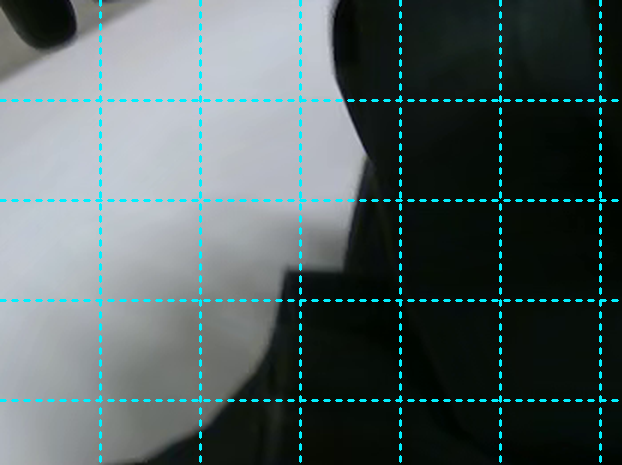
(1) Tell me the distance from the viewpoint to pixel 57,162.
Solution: About 38.0 centimetres from the camera.
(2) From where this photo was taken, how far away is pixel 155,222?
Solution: The depth is 29.3 centimetres.
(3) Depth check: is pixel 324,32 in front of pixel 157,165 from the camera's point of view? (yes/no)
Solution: no
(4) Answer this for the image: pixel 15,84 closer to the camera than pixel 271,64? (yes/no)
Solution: no
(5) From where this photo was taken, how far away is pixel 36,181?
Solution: 36.9 centimetres from the camera.
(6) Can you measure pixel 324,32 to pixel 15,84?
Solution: I'd say 28.2 centimetres.
